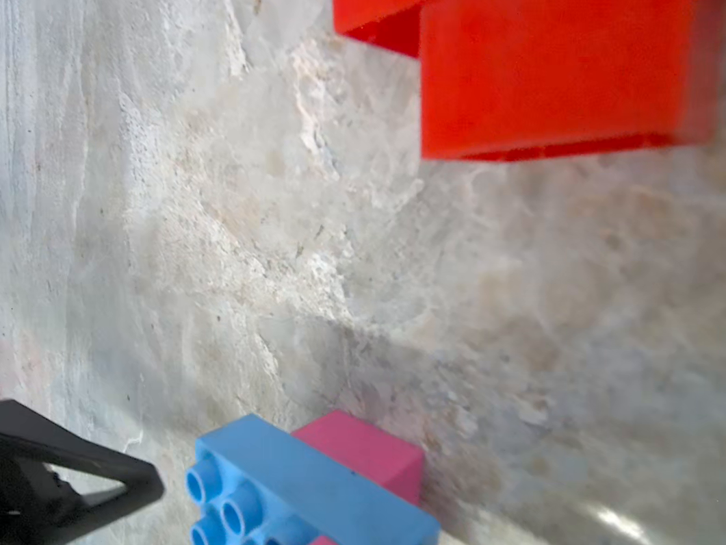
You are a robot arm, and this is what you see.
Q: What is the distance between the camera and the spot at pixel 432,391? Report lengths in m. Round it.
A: It's roughly 0.11 metres from the lens.
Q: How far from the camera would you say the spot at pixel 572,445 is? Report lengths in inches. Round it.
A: It's 4 inches away.
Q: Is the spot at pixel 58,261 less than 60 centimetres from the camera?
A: Yep.
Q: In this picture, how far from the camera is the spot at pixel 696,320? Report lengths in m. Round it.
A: Roughly 0.08 metres.
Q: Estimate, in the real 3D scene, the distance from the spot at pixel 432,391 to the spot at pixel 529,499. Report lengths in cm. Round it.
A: About 3 centimetres apart.
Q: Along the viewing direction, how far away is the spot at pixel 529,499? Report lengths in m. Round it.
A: Approximately 0.10 metres.
